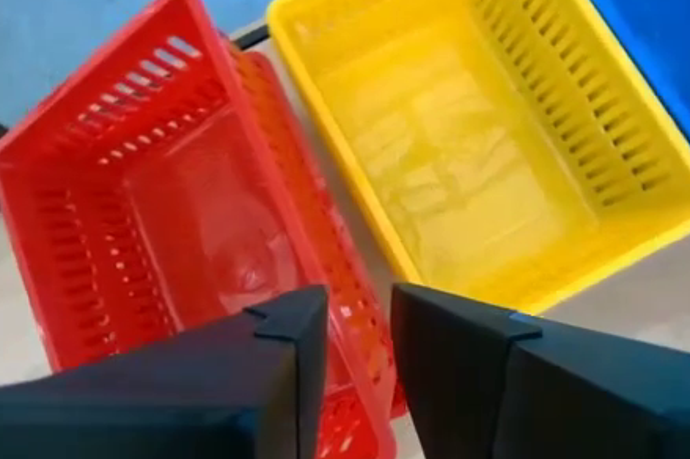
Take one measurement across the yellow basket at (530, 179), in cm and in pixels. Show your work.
True size: about 12.3 cm
Opposite edges: (351, 185), (618, 44)
Size in the image = sqrt((618 - 351)^2 + (185 - 44)^2) = 302 px
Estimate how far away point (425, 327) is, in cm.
8.5
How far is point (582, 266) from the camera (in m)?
0.198
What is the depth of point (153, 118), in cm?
24.6
